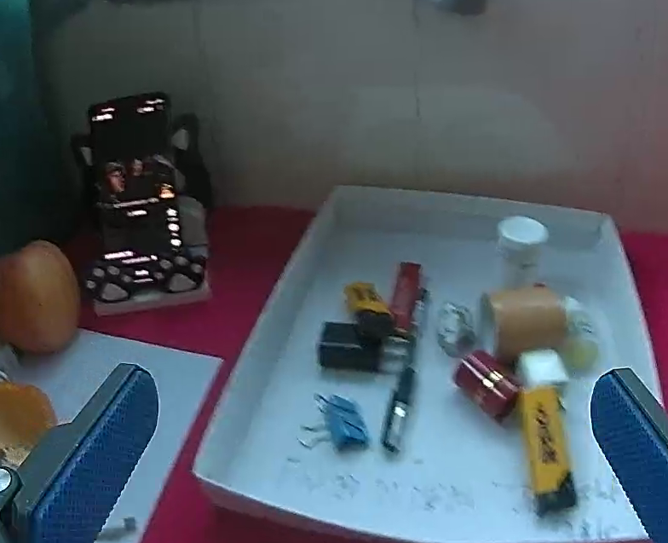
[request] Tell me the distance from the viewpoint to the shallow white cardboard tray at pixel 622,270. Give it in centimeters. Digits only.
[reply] 36.2
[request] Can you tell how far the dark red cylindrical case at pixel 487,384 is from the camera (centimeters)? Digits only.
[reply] 30.6
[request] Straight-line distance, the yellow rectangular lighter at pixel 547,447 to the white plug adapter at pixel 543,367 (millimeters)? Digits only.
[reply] 57
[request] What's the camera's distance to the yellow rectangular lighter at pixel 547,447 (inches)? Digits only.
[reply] 10.6
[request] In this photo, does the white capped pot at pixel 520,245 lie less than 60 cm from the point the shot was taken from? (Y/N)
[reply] Y
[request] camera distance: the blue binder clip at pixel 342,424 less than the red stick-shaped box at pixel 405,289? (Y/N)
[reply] Y
